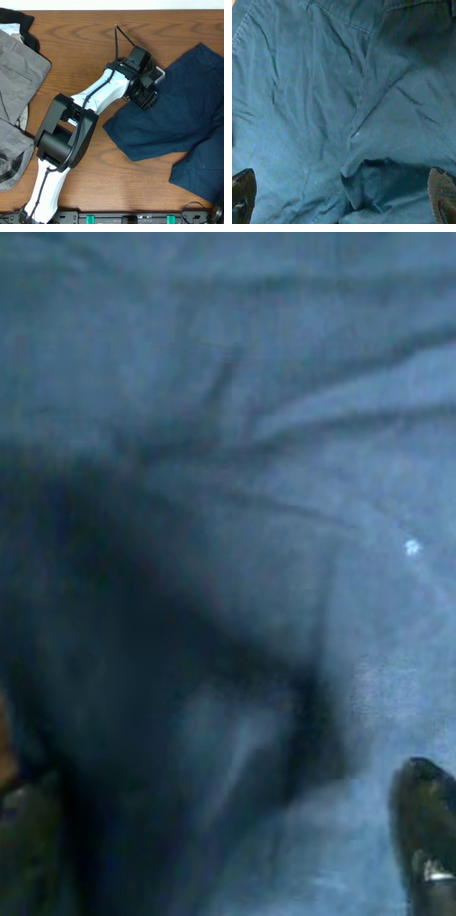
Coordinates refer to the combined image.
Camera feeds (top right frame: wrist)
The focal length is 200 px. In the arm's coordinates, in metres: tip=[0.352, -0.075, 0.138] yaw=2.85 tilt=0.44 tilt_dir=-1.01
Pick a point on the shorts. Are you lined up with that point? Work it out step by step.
Shorts: pixel (329, 81)
Going straight down, the gripper lands at: (383, 124)
Error right in the picture ≈ -0.068 m
Error up in the picture ≈ 0.049 m
Picture right, in the arm's axes = (cos(yaw), sin(yaw)) = (cos(2.85), sin(2.85)) = (-0.958, 0.287)
Picture up, in the arm's axes = (-sin(yaw), cos(yaw)) = (-0.287, -0.958)
Move = error right × picture right + error up × picture up = -0.068 × (-0.958, 0.287) + 0.049 × (-0.287, -0.958) = (0.051, -0.066) m
Goal = tip + move = (0.352, -0.075) + (0.051, -0.066) = (0.403, -0.141) m
Length of the move = √(0.051² + (-0.066)²) = 0.083 m
Lined up (within 0.02 m)? 0.083 ≥ 0.02, so no
